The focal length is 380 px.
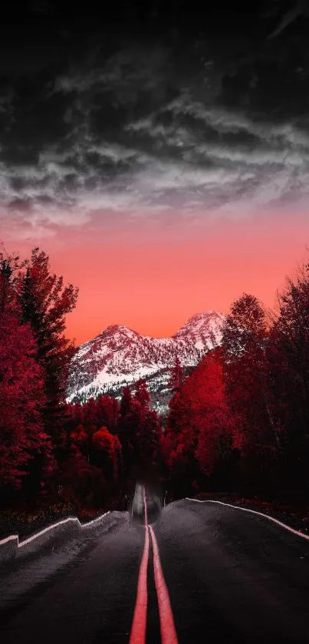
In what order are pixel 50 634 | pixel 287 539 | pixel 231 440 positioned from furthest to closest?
pixel 231 440 > pixel 287 539 > pixel 50 634

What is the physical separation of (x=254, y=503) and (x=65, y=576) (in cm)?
1741

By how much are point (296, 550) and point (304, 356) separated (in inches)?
655

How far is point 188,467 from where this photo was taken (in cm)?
5147

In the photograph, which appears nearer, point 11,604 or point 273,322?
point 11,604

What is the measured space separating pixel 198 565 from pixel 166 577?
1.22 m

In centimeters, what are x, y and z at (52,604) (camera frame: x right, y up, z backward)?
(-150, -415, -557)

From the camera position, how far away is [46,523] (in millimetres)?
11727

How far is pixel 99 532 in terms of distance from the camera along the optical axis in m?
17.4

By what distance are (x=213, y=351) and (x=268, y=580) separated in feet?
121

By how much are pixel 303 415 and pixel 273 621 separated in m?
19.3

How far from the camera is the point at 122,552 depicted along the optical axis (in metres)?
11.4

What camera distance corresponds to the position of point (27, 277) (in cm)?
2866

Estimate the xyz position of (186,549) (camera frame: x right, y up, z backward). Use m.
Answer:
(0.94, -6.60, -11.01)

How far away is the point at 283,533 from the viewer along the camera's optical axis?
9.51 meters

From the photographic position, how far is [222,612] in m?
4.90

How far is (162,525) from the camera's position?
2417 cm

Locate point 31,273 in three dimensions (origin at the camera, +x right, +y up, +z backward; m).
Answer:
(-9.35, 3.68, -28.84)

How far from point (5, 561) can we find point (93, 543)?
5.86 meters

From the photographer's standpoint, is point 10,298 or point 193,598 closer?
point 193,598

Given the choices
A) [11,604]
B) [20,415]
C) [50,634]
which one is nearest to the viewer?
[50,634]

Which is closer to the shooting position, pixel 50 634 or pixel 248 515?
pixel 50 634

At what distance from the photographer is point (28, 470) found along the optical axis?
81.6 feet
